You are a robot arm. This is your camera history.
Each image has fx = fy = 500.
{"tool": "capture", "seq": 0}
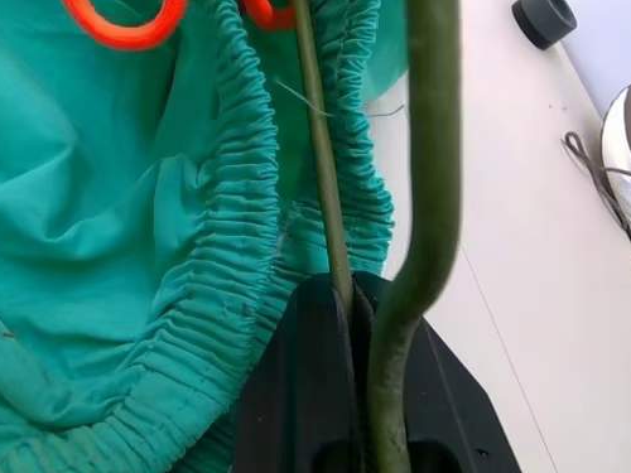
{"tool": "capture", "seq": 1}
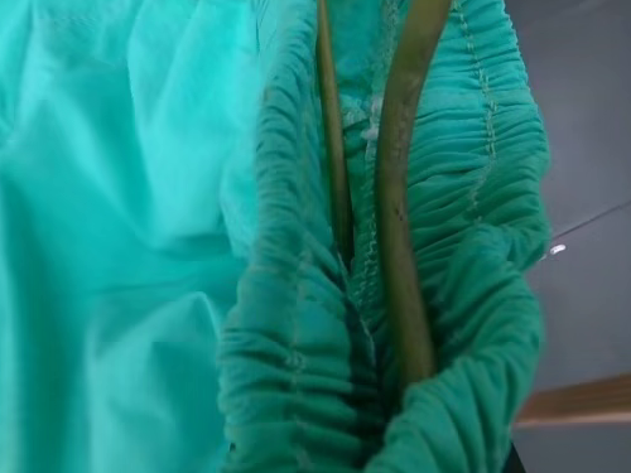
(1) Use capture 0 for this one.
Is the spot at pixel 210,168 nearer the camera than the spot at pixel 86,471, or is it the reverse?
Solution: the spot at pixel 86,471
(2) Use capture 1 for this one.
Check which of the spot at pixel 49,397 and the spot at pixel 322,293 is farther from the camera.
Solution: the spot at pixel 49,397
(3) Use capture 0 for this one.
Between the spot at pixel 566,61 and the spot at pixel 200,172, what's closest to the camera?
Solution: the spot at pixel 200,172
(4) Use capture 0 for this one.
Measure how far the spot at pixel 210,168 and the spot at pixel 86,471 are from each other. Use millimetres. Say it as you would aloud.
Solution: fifty-six millimetres
